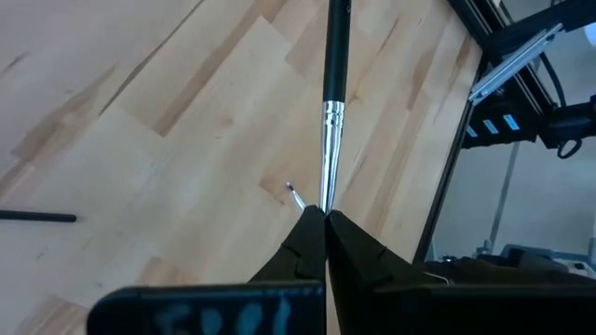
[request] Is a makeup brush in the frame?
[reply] yes
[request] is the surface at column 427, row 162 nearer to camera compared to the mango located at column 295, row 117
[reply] I'd need a view that shows the mango, and this one doesn't.
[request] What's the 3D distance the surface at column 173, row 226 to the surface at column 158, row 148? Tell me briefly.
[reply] 6.3 centimetres
